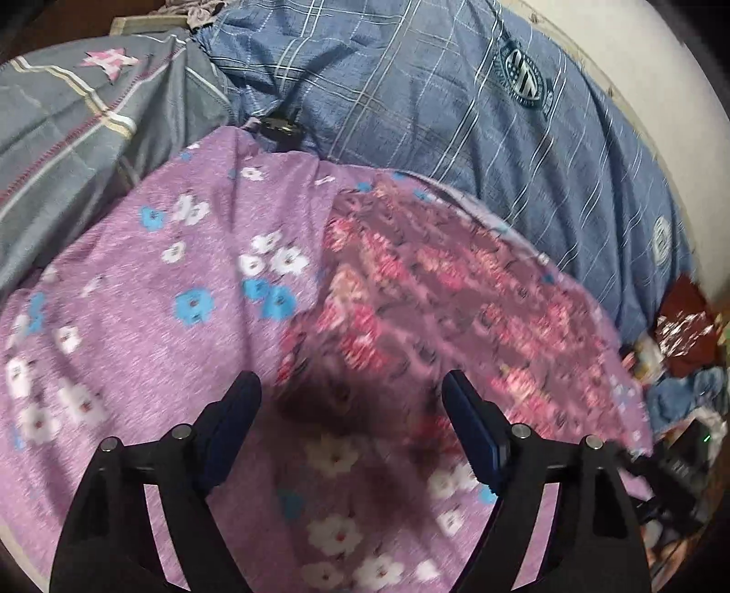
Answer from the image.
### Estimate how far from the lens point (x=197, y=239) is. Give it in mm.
149

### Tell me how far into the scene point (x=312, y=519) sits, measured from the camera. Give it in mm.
99

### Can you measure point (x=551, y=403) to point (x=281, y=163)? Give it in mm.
346

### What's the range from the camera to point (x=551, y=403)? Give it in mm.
169

